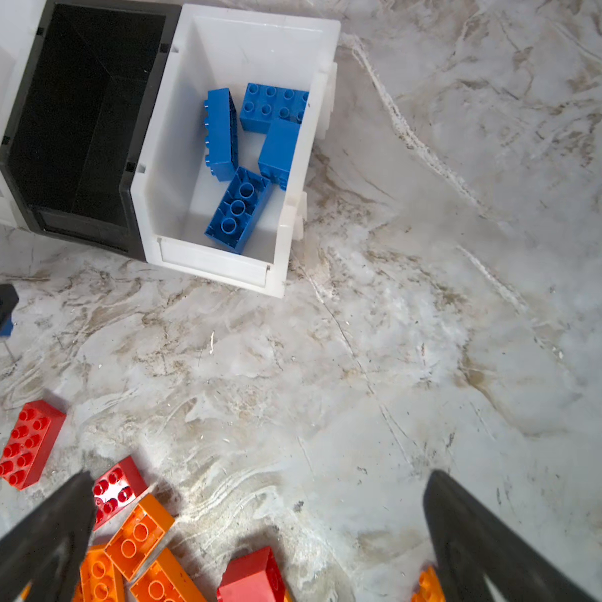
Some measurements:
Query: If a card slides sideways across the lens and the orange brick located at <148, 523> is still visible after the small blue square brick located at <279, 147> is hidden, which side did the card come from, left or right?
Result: right
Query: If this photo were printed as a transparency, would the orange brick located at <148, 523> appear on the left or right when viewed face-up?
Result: left
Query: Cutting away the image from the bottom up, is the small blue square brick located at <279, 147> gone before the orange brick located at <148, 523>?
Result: no
